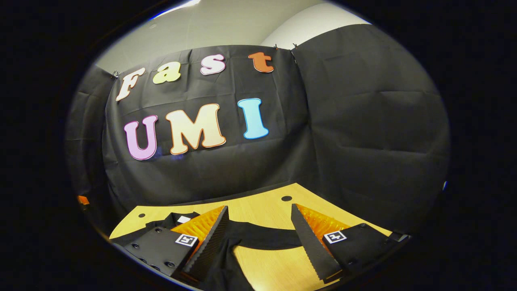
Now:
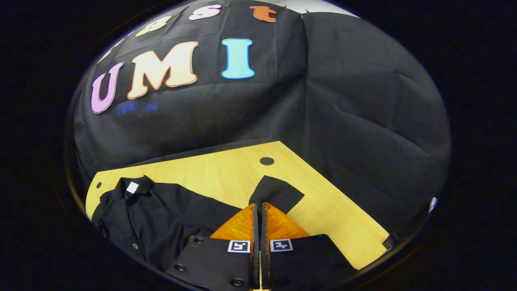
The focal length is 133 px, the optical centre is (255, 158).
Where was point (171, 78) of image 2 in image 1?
[206, 139]
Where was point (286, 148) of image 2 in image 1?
[302, 188]
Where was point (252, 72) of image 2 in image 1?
[266, 131]
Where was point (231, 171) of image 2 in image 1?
[261, 209]
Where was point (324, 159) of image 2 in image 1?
[339, 190]
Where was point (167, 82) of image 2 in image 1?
[203, 143]
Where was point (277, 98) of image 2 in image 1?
[290, 148]
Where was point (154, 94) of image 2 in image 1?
[194, 152]
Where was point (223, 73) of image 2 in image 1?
[245, 135]
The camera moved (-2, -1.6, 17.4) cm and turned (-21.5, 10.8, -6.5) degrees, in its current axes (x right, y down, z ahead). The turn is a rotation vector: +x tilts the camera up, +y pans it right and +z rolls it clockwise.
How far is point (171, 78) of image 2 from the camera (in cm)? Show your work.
In image 1: (206, 139)
Lens distortion: too large to triangulate
Estimated depth ≈ 39.0 cm
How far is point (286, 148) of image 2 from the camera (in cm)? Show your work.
In image 1: (302, 188)
Lens distortion: too large to triangulate
Estimated depth ≈ 55.5 cm
